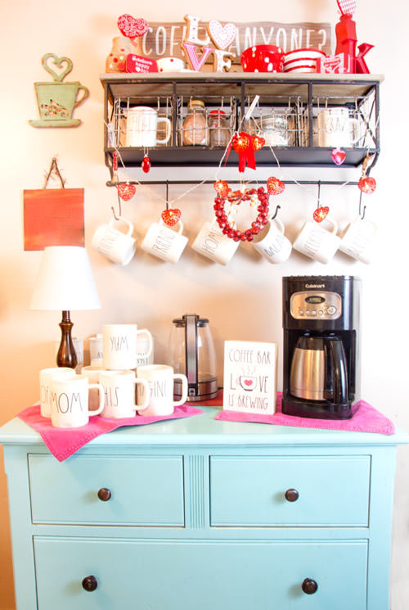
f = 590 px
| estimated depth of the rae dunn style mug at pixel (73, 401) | 143.6 cm |
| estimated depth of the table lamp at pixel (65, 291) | 159.0 cm |
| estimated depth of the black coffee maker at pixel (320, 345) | 151.0 cm |
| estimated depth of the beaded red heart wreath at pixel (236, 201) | 161.9 cm |
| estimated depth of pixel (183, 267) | 184.3 cm |
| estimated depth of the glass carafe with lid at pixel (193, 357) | 164.3 cm |
